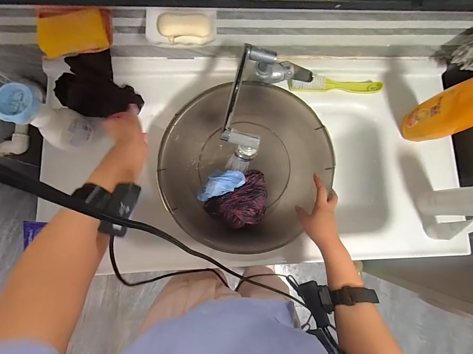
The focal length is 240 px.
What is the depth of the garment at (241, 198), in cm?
61.8
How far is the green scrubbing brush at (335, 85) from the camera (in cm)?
62.0
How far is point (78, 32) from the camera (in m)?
0.418
